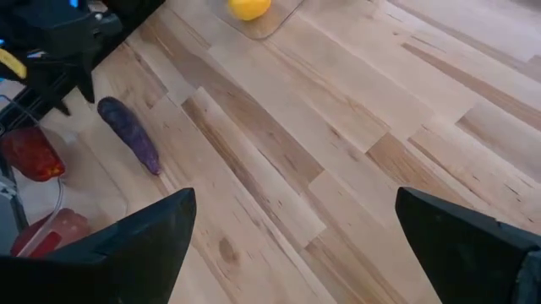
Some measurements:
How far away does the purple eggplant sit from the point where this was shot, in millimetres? 414 millimeters
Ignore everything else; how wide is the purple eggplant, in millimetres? 34 millimeters
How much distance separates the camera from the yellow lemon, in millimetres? 392 millimeters
